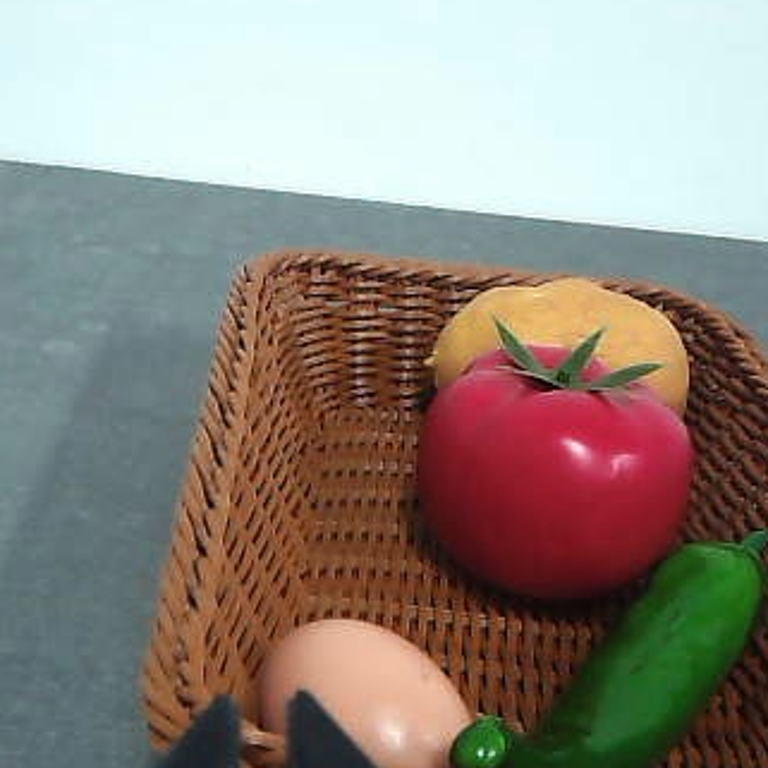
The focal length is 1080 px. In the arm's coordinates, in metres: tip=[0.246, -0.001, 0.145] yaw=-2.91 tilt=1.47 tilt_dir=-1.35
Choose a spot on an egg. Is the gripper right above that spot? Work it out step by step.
Egg: at (362, 690)
Going straight down, the gripper lands: below the image
Offset right in the image ≈ 0.028 m
Offset up in the image ≈ 0.100 m
Image right, in the arm's axes = (cos(yaw), sin(yaw)) = (cos(-2.91), sin(-2.91)) = (-0.973, -0.230)
Image up, in the arm's axes = (-sin(yaw), cos(yaw)) = (0.230, -0.973)
Move = offset right · image right + offset up · image up = 0.028 · (-0.973, -0.230) + 0.100 · (0.230, -0.973) = (-0.004, -0.104) m
New position = tip + move = (0.246, -0.001) + (-0.004, -0.104) = (0.242, -0.105) m
Length of the move = √((-0.004)² + (-0.104)²) = 0.104 m
Lined up (within 0.02 m)? 0.104 ≥ 0.02, so no
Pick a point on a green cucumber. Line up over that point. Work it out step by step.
Green cucumber: at (649, 659)
Going straight down, the gripper lands: below the image
Offset right in the image ≈ 0.106 m
Offset up in the image ≈ 0.132 m
Image right, in the arm's axes = (cos(yaw), sin(yaw)) = (cos(-2.91), sin(-2.91)) = (-0.973, -0.230)
Image up, in the arm's axes = (-sin(yaw), cos(yaw)) = (0.230, -0.973)
Move = offset right · image right + offset up · image up = 0.106 · (-0.973, -0.230) + 0.132 · (0.230, -0.973) = (-0.073, -0.153) m
New position = tip + move = (0.246, -0.001) + (-0.073, -0.153) = (0.173, -0.154) m
Length of the move = √((-0.073)² + (-0.153)²) = 0.170 m
Lined up to begin with (within 0.02 m)? 0.170 ≥ 0.02, so no
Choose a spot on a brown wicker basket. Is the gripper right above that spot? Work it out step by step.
Brown wicker basket: at (281, 465)
Going straight down, the gripper lands: below the image
Offset right in the image ≈ 0.012 m
Offset up in the image ≈ 0.216 m
Image right, in the arm's axes = (cos(yaw), sin(yaw)) = (cos(-2.91), sin(-2.91)) = (-0.973, -0.230)
Image up, in the arm's axes = (-sin(yaw), cos(yaw)) = (0.230, -0.973)
Move = offset right · image right + offset up · image up = 0.012 · (-0.973, -0.230) + 0.216 · (0.230, -0.973) = (0.038, -0.213) m
New position = tip + move = (0.246, -0.001) + (0.038, -0.213) = (0.284, -0.214) m
Length of the move = √(0.038² + (-0.213)²) = 0.216 m
Lined up (within 0.02 m)? 0.216 ≥ 0.02, so no
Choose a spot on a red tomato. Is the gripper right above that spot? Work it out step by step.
Red tomato: at (556, 474)
Going straight down, the gripper lands: below the image
Offset right in the image ≈ 0.087 m
Offset up in the image ≈ 0.179 m
Image right, in the arm's axes = (cos(yaw), sin(yaw)) = (cos(-2.91), sin(-2.91)) = (-0.973, -0.230)
Image up, in the arm's axes = (-sin(yaw), cos(yaw)) = (0.230, -0.973)
Move = offset right · image right + offset up · image up = 0.087 · (-0.973, -0.230) + 0.179 · (0.230, -0.973) = (-0.043, -0.194) m
New position = tip + move = (0.246, -0.001) + (-0.043, -0.194) = (0.203, -0.195) m
Length of the move = √((-0.043)² + (-0.194)²) = 0.199 m
Lined up (within 0.02 m)? 0.199 ≥ 0.02, so no
